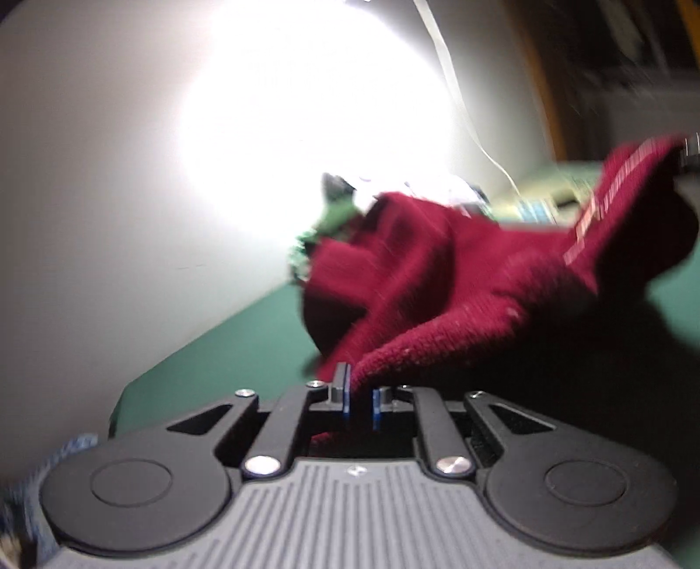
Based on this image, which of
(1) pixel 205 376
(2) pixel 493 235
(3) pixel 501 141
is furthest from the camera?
(3) pixel 501 141

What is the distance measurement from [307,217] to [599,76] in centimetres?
219.2

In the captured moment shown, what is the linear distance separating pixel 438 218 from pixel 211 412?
1.031ft

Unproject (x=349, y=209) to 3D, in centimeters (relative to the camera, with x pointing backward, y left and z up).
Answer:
(-52.0, 1.6, 12.7)

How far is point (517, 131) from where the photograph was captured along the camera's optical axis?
3.411 feet

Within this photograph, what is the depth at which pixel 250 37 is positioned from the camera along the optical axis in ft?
1.722

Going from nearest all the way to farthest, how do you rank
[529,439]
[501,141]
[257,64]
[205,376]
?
[529,439] < [205,376] < [257,64] < [501,141]

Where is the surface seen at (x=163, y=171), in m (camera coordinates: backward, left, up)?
(-0.508, 0.372, 0.220)

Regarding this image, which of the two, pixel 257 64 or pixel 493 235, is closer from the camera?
pixel 493 235

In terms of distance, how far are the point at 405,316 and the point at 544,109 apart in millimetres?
1410

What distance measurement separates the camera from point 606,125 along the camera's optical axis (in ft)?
4.895

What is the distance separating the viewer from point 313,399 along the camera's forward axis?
0.339 ft

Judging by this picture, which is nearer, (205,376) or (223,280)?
(205,376)

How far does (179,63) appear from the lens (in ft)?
1.526

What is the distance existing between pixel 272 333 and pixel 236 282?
19.4 centimetres

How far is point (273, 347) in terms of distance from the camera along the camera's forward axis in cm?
45.2

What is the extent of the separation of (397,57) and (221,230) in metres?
0.652

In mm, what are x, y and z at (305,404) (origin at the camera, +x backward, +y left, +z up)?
(-93, 16, -35)

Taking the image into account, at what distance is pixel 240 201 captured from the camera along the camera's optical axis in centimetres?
60.3

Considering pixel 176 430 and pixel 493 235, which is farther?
pixel 493 235

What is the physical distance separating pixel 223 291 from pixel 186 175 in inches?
9.63

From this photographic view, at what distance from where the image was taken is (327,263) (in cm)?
36.1

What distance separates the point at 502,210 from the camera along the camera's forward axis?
37.16 inches
